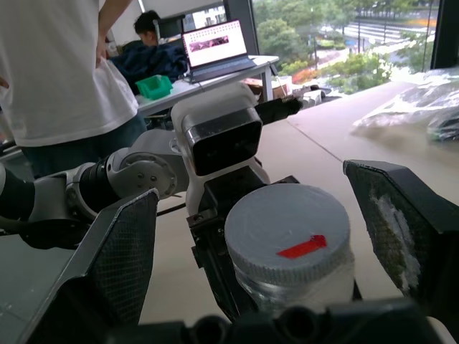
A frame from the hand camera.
For this image, determine the depth of the white shirt.
A: 1342 millimeters
B: 577 millimeters
C: 880 millimeters
D: 2046 millimeters
Answer: C
Which is the far one, the lid or the laptop?
A: the laptop
B: the lid
Answer: A
Let's figure out how wide the lid is.
A: 39 millimeters
B: 25 millimeters
Answer: A
